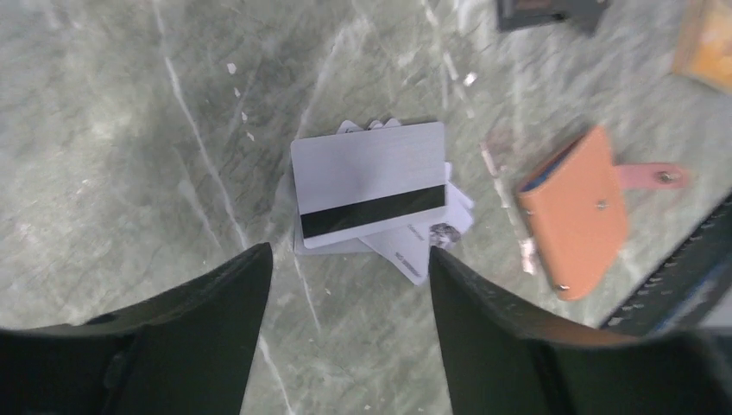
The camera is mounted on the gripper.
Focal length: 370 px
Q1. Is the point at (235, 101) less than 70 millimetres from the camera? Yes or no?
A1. No.

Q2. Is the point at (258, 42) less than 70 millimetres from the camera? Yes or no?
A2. No.

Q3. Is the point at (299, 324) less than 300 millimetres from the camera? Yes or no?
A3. Yes.

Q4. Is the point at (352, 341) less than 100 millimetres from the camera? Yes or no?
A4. No.

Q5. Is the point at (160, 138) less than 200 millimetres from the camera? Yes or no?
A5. Yes.

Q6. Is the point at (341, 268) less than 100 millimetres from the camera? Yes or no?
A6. No.

